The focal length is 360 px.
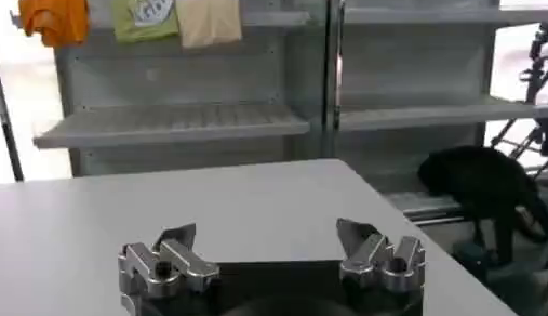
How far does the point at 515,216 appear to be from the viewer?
1.279 meters

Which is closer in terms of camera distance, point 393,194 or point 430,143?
point 393,194

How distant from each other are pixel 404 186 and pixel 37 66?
5.705 ft

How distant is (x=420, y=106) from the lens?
149.8cm

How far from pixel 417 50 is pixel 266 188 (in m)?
1.361

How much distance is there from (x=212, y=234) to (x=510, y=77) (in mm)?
1880

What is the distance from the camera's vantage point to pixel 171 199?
55.5 cm

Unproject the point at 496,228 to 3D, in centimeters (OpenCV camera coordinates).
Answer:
(78.5, 24.9, 128.5)

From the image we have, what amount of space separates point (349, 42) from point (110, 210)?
133.5 centimetres

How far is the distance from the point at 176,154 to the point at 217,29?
25.31 inches

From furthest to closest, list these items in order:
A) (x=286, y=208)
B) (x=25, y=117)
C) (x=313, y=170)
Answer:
(x=25, y=117), (x=313, y=170), (x=286, y=208)

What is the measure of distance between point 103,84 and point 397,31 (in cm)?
129.0

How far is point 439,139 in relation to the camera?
178.8cm

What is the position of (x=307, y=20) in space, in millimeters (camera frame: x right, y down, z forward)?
(109, -452, 1175)

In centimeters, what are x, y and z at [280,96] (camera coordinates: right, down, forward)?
(2.7, -27.0, 158.8)

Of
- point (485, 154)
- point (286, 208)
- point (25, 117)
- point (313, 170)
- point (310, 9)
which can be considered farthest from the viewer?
point (25, 117)

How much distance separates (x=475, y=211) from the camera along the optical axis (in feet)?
4.346

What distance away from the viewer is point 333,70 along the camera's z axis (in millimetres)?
1109

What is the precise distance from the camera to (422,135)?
1763mm

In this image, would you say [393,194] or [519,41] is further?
[519,41]

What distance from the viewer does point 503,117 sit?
141.4 cm

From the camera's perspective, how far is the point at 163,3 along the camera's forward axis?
3.483 feet

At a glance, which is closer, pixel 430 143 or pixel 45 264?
pixel 45 264
